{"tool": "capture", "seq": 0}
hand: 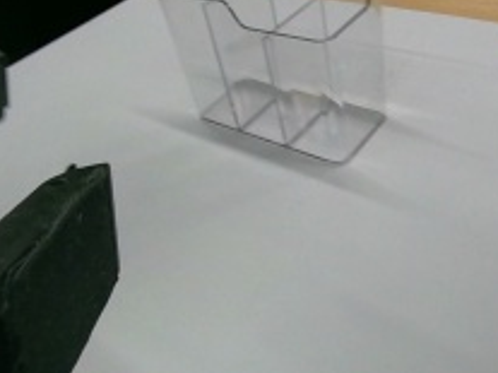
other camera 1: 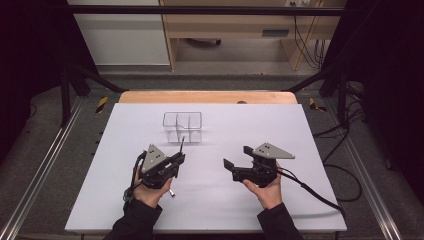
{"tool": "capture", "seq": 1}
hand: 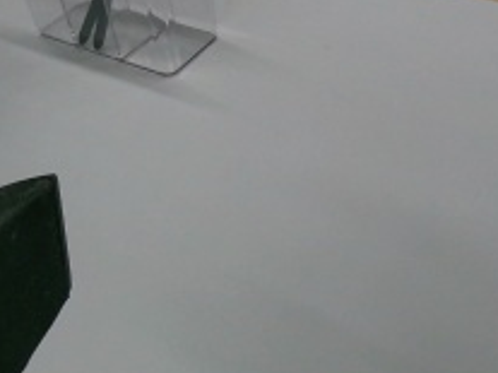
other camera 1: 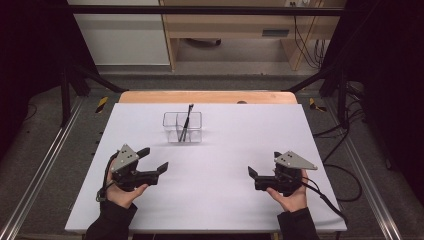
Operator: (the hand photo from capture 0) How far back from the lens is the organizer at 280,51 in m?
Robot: 0.282
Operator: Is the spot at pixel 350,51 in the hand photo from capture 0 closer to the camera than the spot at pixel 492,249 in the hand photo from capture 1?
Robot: No
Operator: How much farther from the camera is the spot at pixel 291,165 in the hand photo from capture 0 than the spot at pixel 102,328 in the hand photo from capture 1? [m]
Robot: 0.105
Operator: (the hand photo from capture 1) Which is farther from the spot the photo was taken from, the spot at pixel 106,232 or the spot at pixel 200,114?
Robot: spot at pixel 200,114
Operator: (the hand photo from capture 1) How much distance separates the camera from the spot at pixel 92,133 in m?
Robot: 0.309
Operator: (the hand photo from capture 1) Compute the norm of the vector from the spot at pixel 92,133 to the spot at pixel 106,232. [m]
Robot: 0.077
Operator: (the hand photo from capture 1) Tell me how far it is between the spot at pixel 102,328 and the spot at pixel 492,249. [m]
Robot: 0.176
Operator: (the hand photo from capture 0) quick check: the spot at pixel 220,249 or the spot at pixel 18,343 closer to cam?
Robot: spot at pixel 18,343
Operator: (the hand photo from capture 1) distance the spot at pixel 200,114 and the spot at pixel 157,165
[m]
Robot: 0.046
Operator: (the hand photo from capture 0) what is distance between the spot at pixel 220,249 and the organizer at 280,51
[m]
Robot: 0.113
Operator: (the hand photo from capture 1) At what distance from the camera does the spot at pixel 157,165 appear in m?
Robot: 0.288
